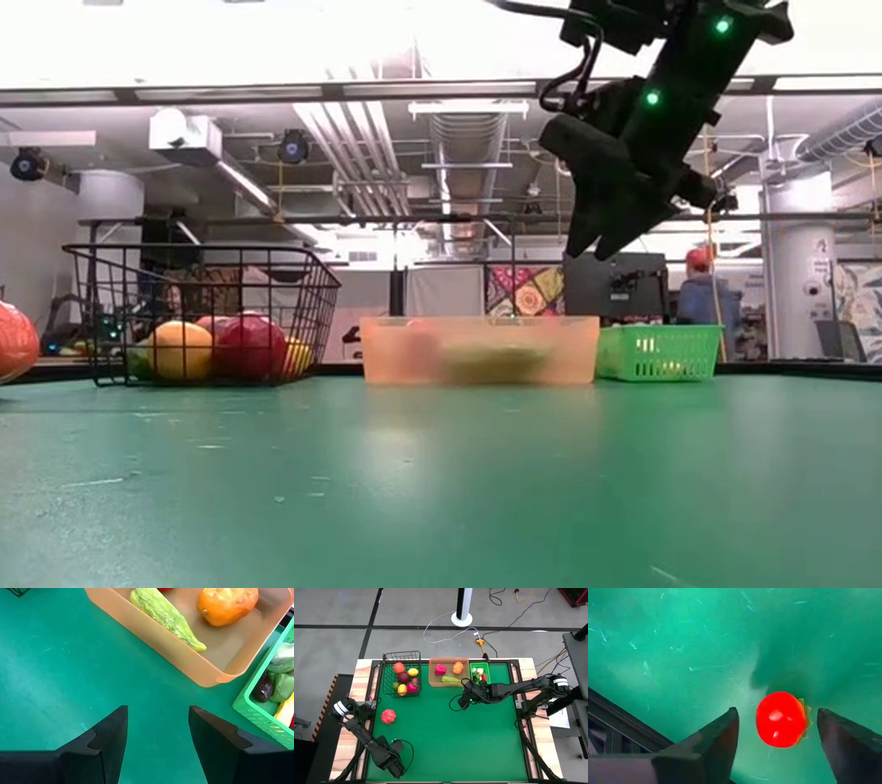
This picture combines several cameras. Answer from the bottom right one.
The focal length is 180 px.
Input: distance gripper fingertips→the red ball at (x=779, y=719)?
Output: approx 15 mm
